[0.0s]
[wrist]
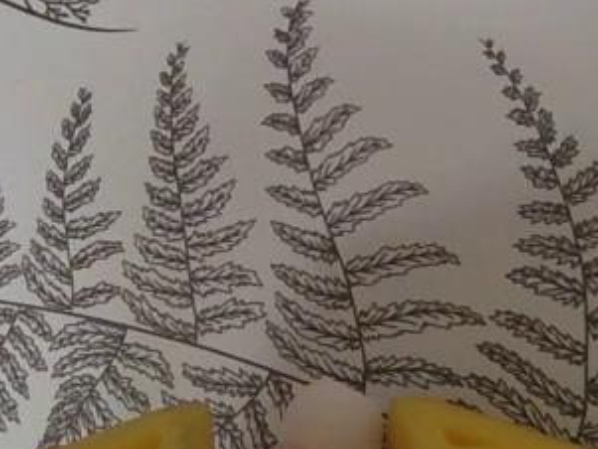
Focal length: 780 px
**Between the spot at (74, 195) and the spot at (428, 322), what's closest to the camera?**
spot at (428, 322)

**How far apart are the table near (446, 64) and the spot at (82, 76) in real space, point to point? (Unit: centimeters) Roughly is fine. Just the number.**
6

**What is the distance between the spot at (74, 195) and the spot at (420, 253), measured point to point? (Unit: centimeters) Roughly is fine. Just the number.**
5

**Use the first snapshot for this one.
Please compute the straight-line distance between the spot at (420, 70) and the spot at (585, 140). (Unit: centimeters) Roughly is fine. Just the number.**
2

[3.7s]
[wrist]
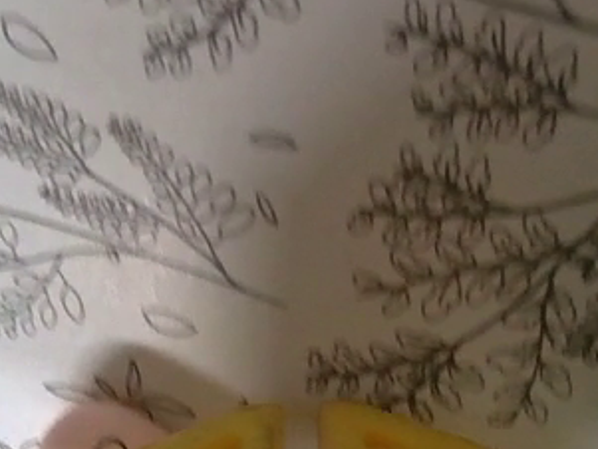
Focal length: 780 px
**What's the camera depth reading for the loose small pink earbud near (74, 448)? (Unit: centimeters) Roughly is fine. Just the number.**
11

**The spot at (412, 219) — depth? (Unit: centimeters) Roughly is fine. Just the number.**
8

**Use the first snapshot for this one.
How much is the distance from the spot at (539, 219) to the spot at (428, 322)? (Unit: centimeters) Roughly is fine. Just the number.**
2

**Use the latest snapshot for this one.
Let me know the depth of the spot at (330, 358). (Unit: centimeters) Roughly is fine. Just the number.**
9

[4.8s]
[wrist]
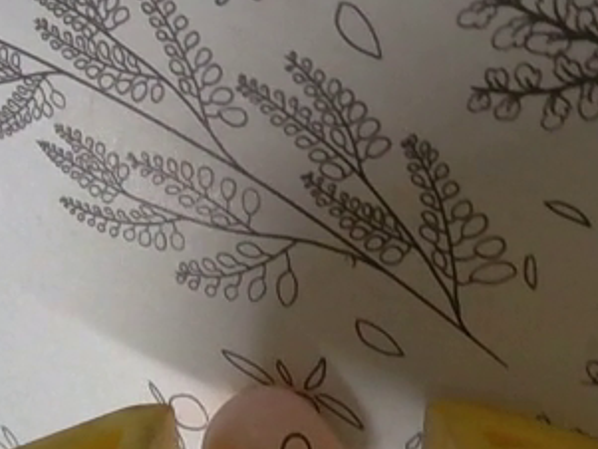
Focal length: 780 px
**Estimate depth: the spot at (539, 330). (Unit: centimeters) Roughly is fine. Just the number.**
9

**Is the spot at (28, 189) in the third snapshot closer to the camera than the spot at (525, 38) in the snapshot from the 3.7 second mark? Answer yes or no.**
no

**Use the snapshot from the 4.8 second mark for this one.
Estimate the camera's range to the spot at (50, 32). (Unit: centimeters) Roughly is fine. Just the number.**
9

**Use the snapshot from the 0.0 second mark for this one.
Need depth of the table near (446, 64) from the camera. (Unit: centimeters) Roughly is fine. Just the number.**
10

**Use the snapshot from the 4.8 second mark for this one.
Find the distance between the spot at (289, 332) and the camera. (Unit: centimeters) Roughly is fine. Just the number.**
10

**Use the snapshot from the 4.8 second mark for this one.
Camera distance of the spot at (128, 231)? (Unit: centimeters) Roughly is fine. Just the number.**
10

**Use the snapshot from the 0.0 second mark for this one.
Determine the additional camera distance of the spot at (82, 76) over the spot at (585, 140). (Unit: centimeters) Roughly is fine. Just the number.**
3

